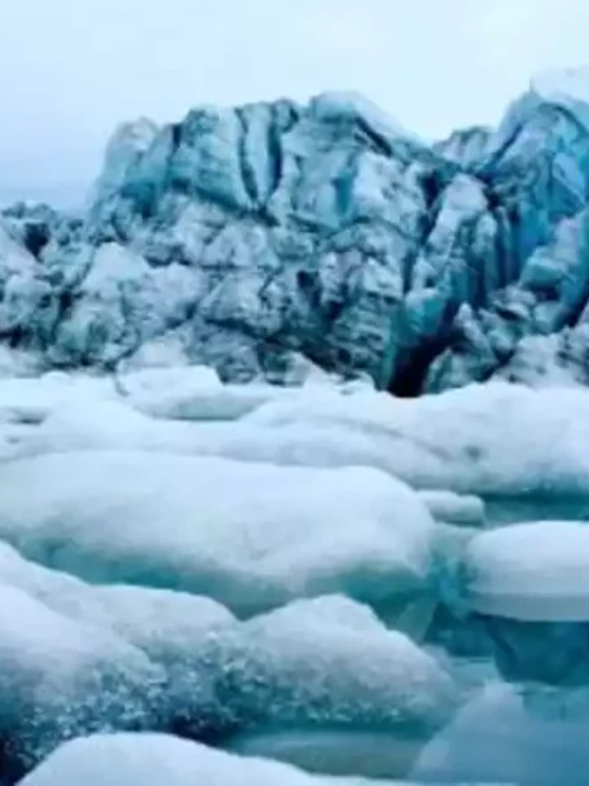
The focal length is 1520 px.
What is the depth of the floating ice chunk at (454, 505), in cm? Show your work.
Opposite edges: (415, 494), (485, 504)
Actual size: about 35.2 cm
Size in the image = sqrt((485 - 415)^2 + (504 - 494)^2) = 71 px
Distance from the camera = focal length * actual size / size in the image = 1520 * 35.2 / 71 = 753.6 cm
